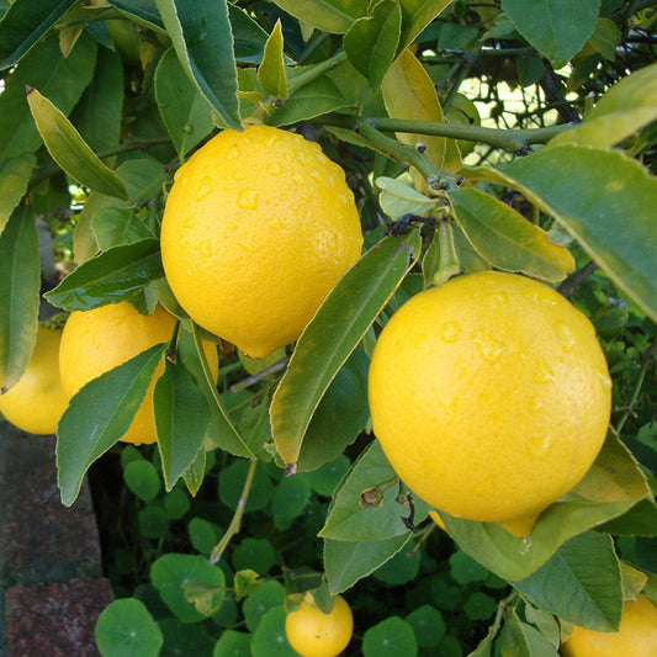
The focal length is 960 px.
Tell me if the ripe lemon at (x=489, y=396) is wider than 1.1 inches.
Yes

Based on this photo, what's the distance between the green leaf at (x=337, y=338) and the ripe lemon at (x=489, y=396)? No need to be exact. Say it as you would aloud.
Two inches

